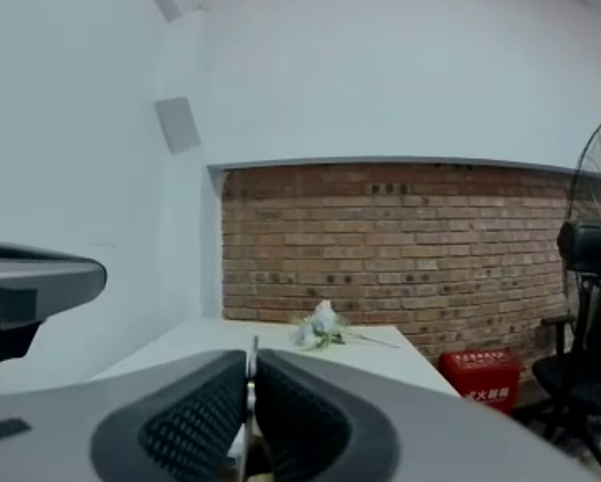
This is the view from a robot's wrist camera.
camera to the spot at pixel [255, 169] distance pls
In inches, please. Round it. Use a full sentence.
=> From the viewpoint of this photo, the spot at pixel [255, 169] is 45 inches away.
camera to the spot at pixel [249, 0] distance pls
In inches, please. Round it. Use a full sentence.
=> From the viewpoint of this photo, the spot at pixel [249, 0] is 39 inches away.
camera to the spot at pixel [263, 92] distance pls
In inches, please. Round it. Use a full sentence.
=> From the viewpoint of this photo, the spot at pixel [263, 92] is 39 inches away.
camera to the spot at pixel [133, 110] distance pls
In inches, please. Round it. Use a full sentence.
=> From the viewpoint of this photo, the spot at pixel [133, 110] is 26 inches away.
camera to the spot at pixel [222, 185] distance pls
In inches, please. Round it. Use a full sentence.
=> From the viewpoint of this photo, the spot at pixel [222, 185] is 45 inches away.
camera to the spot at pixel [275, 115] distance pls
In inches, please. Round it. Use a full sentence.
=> From the viewpoint of this photo, the spot at pixel [275, 115] is 39 inches away.
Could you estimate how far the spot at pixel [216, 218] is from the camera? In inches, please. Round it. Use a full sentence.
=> In this image, the depth of the spot at pixel [216, 218] is roughly 44 inches.
